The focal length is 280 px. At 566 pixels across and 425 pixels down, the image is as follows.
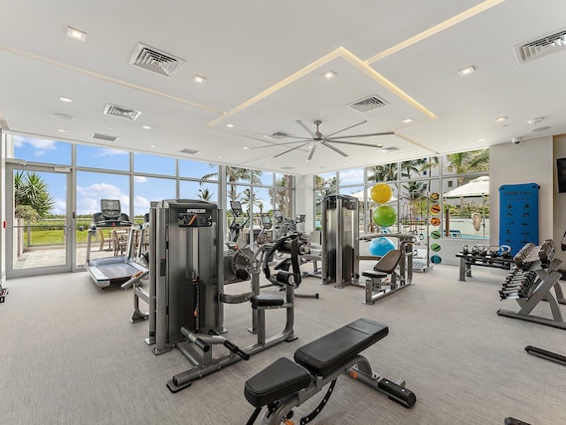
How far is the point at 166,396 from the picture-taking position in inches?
86.0

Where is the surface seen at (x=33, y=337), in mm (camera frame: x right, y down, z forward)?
(-2885, 1447, 3140)

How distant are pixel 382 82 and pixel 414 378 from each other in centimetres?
344

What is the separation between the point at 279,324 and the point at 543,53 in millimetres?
4328

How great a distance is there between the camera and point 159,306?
112 inches

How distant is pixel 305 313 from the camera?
162 inches

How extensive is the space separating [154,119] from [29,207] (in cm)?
402

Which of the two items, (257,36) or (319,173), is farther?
(319,173)

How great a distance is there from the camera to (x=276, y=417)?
5.07ft

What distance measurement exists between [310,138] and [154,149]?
420cm

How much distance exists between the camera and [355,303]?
4.60 m

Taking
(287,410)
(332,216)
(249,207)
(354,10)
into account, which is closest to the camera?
(287,410)

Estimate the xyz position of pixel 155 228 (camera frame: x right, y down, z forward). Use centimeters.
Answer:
(-135, 17, 291)

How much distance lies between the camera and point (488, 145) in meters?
7.12

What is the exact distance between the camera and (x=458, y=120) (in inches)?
208

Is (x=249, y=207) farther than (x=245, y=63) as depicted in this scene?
Yes

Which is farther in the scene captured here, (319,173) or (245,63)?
(319,173)

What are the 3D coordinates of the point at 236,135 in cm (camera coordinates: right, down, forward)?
(-104, -170, 617)

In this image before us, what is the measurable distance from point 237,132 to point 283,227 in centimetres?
371

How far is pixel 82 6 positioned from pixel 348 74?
2776 millimetres

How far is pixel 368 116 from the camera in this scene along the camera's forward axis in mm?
5011

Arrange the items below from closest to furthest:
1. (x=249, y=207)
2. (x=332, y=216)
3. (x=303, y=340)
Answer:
1. (x=303, y=340)
2. (x=332, y=216)
3. (x=249, y=207)

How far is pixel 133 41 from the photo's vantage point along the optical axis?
2.81m
